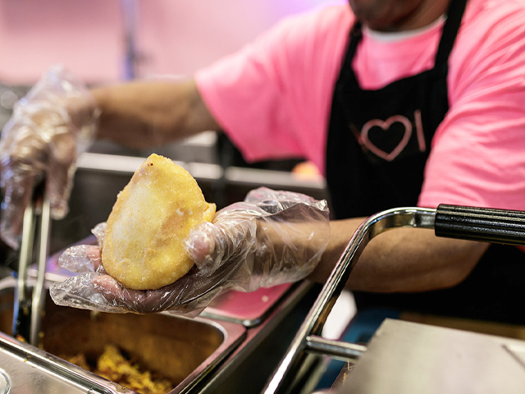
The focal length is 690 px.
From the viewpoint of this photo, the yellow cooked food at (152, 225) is fifty-eight centimetres away.
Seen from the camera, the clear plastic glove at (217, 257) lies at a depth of fifty-seven centimetres.
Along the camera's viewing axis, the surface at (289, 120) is one hundred six centimetres out.
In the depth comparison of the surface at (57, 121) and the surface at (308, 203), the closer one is the surface at (308, 203).
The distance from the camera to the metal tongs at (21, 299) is seventy-two centimetres.
